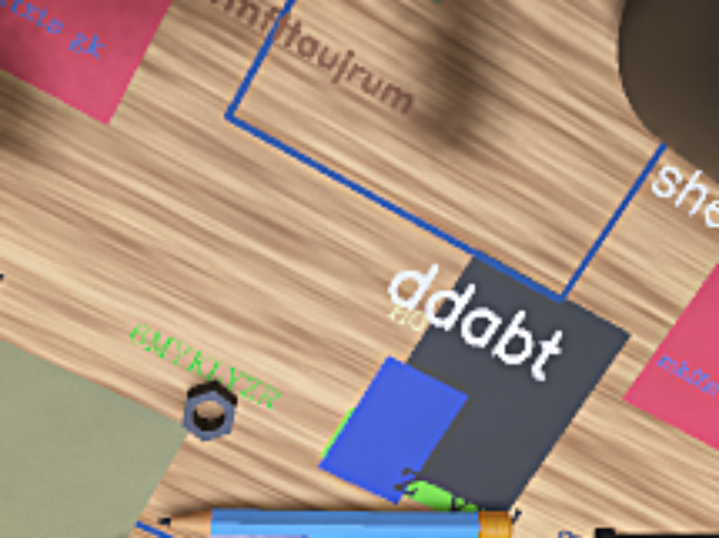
In this image, the depth of the pencil near (346, 522) is roughly 233 millimeters.
The spot at (158, 238) has a depth from the camera of 210 millimeters.
The nut near (209, 426) lies at roughly 223 millimeters from the camera.
The spot at (219, 78) lies at roughly 199 millimeters from the camera.
Looking through the camera, the spot at (21, 248) is about 207 millimeters away.
The distance of the nut near (209, 426) from the pencil near (346, 522) is about 46 millimeters.
The estimated depth of the spot at (125, 58) from the camera is 195 millimeters.
